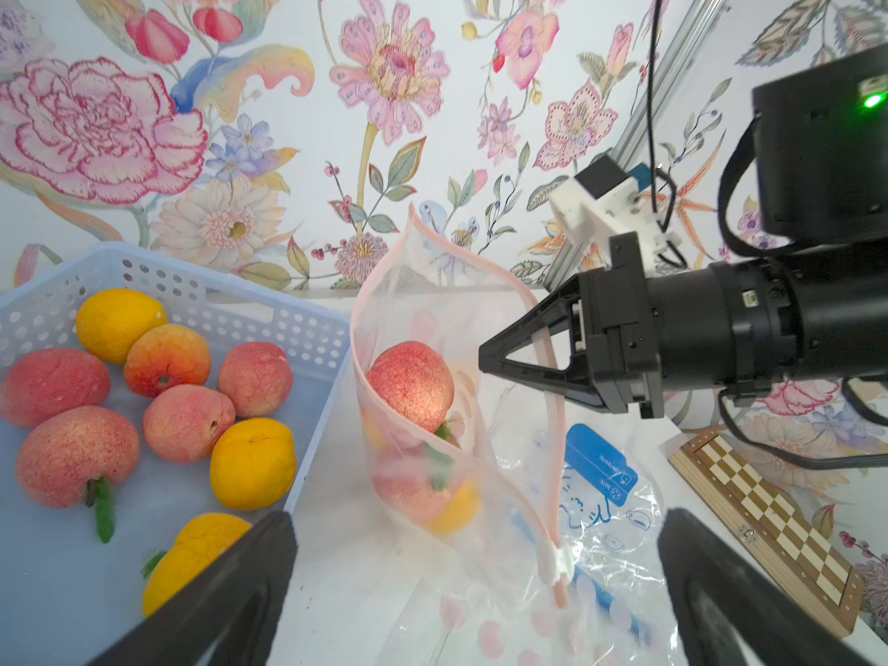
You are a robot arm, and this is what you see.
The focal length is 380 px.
Swiping the red peach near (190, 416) away from the gripper: left or right, from the camera's view?
Answer: Left
To push the red peach aside, should the gripper travel along the right or left part of the frame?
Answer: Left
